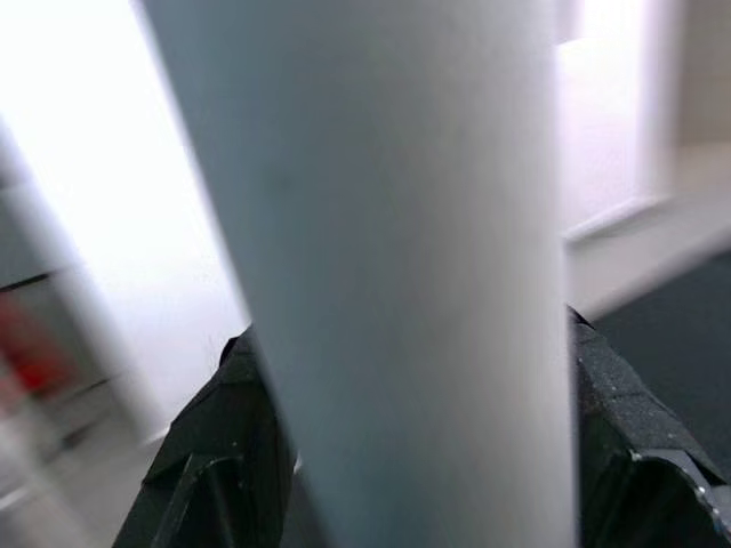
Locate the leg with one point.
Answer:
(388,287)

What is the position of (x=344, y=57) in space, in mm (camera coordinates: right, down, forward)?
(-2, -23, 50)

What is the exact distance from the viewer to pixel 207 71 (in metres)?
0.056

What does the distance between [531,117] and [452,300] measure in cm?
2.8

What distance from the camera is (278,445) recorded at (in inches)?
2.71

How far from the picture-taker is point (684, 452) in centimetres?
5.6

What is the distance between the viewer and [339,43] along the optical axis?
49mm

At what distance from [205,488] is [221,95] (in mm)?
49

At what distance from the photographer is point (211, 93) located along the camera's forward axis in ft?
0.183

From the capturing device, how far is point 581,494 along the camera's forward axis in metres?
0.063

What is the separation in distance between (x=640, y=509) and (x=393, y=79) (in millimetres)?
63

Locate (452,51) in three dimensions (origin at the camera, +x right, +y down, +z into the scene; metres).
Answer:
(0.010, -0.025, 0.053)

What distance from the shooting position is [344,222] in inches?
2.05

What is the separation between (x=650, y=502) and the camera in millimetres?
61

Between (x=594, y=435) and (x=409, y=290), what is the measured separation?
0.109 feet
